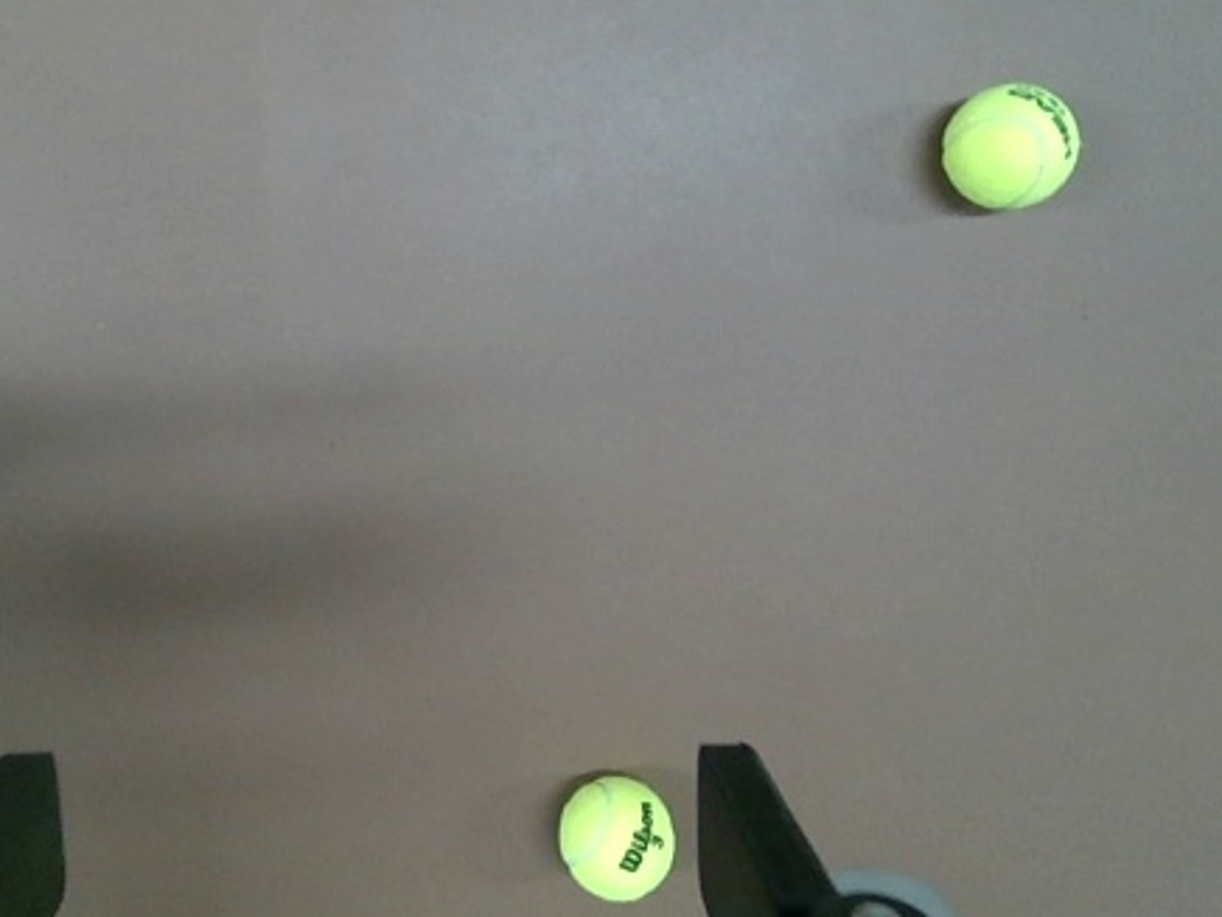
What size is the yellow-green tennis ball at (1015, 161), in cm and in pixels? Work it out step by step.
True size ≈ 6.5 cm
Edge pixels: (992, 91), (1030, 206)
Size in the image = √((1030 − 992)² + (206 − 91)²) = 121 px
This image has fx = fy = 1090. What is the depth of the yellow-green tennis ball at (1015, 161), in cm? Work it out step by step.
Depth = focal length × true size / size in the image = 1090 × 6.5 / 121 = 58.6 cm
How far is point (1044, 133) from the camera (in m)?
0.562
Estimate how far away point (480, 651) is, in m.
0.669
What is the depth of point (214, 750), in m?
0.680
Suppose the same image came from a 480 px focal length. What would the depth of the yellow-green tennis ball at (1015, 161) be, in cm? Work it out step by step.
Depth = focal length × true size / size in the image = 480 × 6.5 / 121 = 25.8 cm
